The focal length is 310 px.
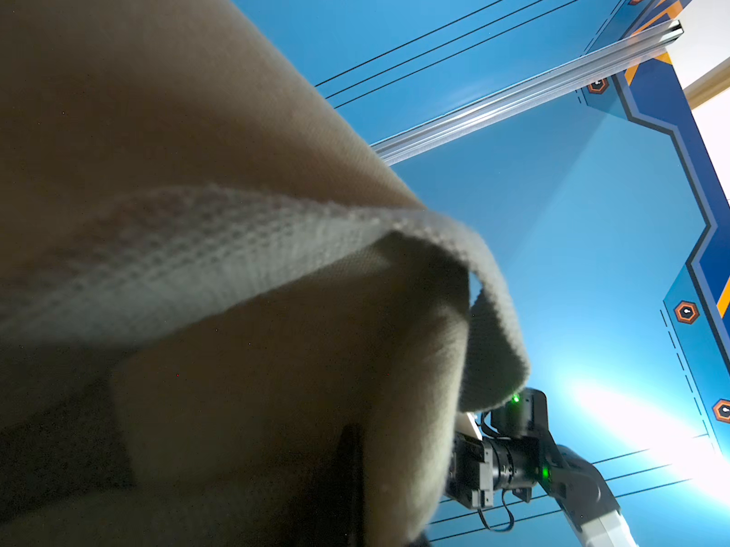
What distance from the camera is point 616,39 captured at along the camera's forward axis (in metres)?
0.610

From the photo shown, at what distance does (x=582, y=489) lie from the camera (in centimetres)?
38.1

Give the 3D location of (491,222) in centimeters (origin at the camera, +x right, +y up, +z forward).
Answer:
(29.1, 11.0, 69.8)

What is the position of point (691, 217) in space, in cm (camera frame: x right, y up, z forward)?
(68.6, 11.1, 63.1)

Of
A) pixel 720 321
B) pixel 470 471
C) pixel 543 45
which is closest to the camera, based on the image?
pixel 470 471

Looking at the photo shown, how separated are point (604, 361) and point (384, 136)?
66.6cm

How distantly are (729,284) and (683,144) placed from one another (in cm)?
28.6

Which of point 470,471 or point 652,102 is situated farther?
point 652,102

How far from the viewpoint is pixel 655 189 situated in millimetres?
642

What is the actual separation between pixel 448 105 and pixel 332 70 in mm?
305

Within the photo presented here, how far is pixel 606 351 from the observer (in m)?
0.654

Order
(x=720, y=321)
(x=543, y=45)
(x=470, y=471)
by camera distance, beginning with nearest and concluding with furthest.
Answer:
(x=470, y=471)
(x=543, y=45)
(x=720, y=321)

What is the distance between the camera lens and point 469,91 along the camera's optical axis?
62.4 centimetres

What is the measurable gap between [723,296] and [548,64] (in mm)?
575

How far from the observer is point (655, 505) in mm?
632

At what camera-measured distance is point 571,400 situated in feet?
2.177

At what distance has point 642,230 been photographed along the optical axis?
2.119 feet

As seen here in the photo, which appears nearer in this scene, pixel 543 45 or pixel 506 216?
pixel 543 45

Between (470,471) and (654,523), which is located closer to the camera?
(470,471)

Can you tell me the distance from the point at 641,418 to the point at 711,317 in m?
0.241

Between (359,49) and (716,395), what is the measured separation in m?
0.919

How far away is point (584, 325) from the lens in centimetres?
66.2

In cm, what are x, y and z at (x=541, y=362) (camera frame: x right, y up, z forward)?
(39.1, -18.4, 67.6)
